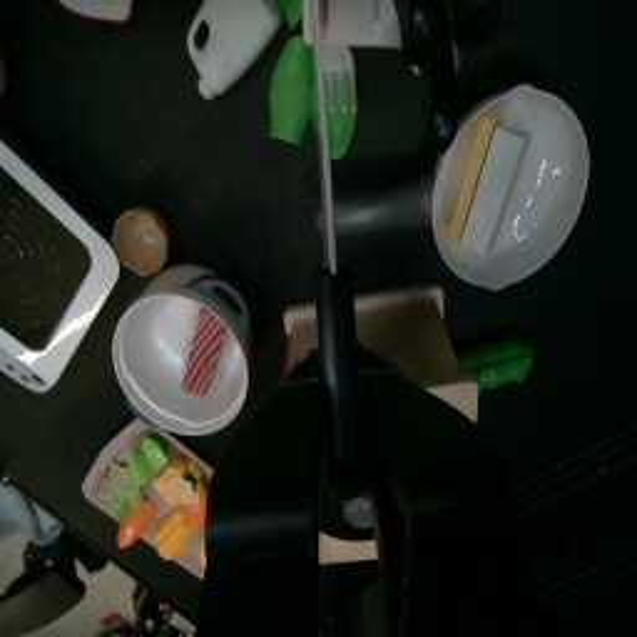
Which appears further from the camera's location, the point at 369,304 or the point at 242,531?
the point at 369,304

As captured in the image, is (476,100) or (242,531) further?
(476,100)

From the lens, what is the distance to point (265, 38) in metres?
0.256

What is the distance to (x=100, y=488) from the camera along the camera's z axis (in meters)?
0.444

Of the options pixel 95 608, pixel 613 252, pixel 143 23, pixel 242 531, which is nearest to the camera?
pixel 242 531

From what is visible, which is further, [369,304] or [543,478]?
[543,478]

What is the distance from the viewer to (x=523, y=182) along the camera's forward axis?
0.301 meters

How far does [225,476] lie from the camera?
0.074m

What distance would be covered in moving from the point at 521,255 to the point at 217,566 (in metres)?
0.316

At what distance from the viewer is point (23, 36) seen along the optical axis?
0.914 ft

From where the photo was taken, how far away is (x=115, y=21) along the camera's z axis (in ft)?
0.897

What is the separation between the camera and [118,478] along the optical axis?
1.420 feet

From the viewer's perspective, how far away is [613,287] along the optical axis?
0.345 m

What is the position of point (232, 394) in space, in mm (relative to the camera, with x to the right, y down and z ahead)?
(-81, 54, 361)

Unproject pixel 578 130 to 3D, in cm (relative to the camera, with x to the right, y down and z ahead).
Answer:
(18.1, -9.8, 27.1)

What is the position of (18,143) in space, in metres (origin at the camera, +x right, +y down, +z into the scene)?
(-0.231, -0.100, 0.297)

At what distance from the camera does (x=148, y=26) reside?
27.4 centimetres

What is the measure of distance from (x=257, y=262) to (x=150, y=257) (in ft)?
0.288

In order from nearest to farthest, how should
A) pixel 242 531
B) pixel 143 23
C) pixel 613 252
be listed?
pixel 242 531 < pixel 143 23 < pixel 613 252

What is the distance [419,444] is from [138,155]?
1.005 ft

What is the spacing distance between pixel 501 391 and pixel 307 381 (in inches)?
13.49

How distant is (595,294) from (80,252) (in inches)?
17.46

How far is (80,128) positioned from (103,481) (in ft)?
0.978
